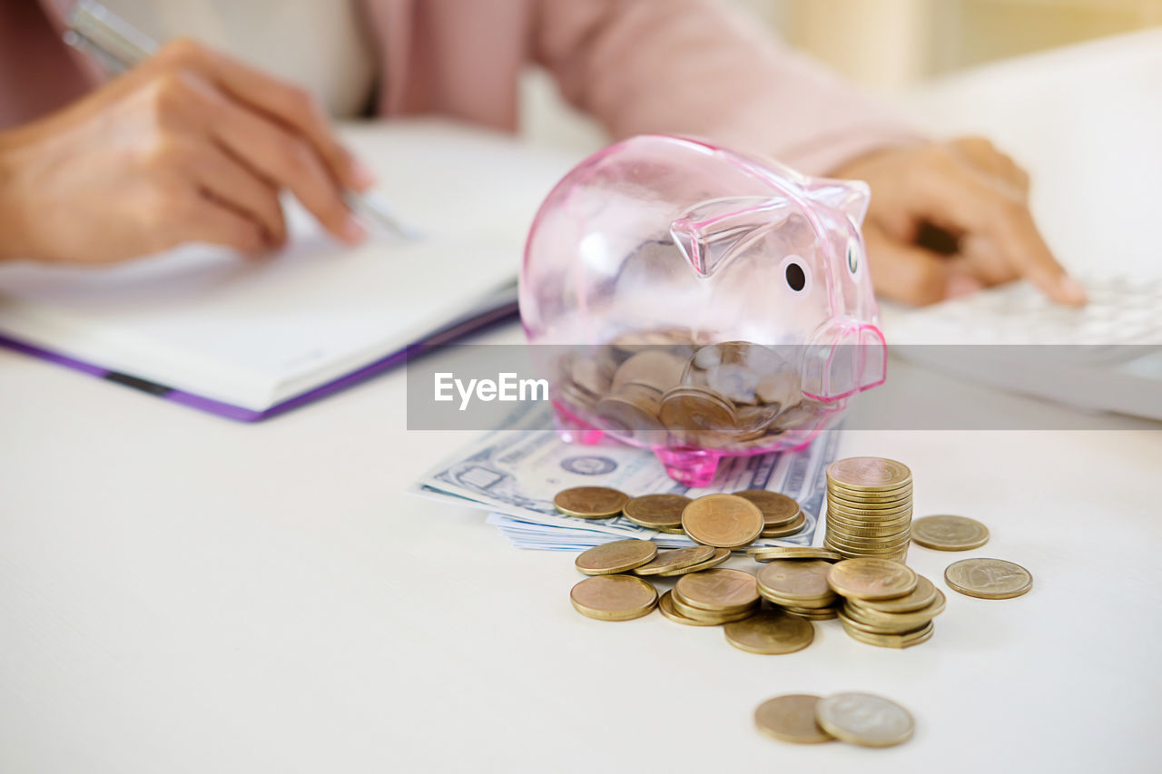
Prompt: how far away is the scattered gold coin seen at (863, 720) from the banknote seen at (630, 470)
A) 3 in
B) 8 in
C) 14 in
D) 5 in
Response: D) 5 in

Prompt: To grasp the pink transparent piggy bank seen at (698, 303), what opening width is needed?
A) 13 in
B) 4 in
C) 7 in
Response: B) 4 in

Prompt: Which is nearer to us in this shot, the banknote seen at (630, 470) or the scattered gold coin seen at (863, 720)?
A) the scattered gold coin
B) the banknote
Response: A) the scattered gold coin

